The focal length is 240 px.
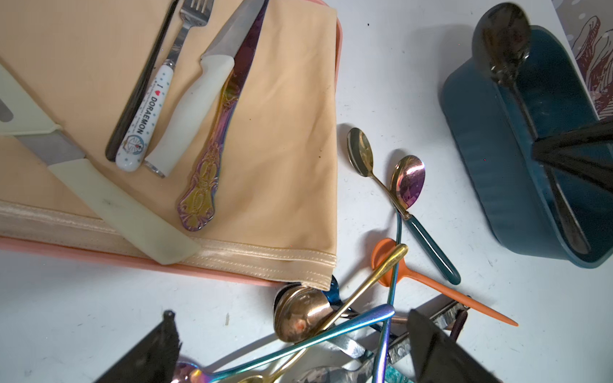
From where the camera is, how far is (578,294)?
1.154ft

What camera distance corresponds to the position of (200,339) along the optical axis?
176 mm

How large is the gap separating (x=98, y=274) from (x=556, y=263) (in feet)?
1.679

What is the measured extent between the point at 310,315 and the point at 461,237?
0.204 m

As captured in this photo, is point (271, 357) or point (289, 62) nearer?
point (271, 357)

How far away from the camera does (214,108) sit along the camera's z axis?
199 mm

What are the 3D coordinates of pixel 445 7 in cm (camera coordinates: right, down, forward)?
(19.5, -24.5, 35.3)

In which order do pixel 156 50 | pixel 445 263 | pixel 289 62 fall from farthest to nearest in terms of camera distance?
1. pixel 445 263
2. pixel 289 62
3. pixel 156 50

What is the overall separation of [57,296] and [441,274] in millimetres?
329

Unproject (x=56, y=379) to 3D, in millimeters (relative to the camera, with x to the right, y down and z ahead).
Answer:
(-155, 109, 143)

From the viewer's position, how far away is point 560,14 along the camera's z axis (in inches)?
20.54

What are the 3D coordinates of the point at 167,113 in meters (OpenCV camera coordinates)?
(-0.109, -0.057, 0.184)

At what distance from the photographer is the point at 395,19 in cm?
31.1

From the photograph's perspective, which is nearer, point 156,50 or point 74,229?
point 74,229

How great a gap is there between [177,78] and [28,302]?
0.569ft

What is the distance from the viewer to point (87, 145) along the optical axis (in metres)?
0.164

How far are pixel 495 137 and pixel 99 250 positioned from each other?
35.5 cm

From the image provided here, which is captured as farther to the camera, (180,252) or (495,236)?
(495,236)

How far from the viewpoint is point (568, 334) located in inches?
12.94

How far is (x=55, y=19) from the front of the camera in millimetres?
169

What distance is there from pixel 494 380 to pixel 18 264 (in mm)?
244

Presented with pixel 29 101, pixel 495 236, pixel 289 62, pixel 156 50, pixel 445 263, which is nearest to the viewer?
pixel 29 101

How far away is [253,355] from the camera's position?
188 mm
